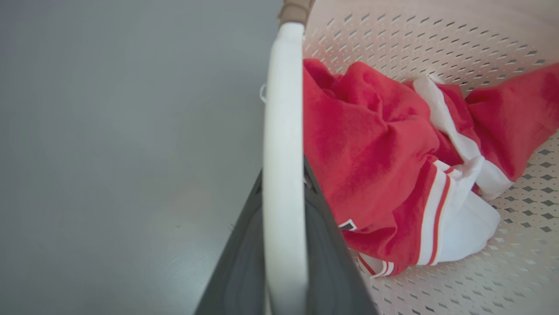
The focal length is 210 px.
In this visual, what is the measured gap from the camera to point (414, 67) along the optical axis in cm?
21.8

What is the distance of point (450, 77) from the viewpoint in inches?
8.60

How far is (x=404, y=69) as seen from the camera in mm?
220

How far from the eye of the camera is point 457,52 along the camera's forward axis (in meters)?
0.196

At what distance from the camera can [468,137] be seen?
20.0 centimetres

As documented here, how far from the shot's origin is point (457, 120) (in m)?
0.205

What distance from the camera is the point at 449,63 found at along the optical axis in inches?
8.17

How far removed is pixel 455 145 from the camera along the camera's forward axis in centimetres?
19.4
